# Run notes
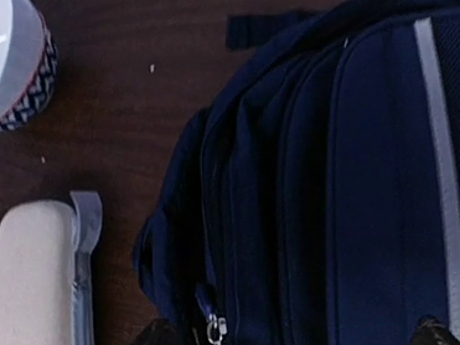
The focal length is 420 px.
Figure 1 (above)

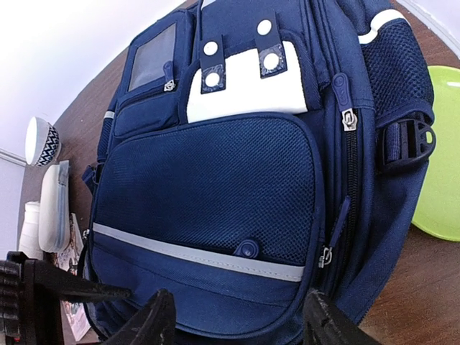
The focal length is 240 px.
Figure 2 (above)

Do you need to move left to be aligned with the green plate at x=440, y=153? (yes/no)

No

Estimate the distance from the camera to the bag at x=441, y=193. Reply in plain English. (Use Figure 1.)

The z-distance from the camera to the bag at x=441, y=193 is 18.1cm.

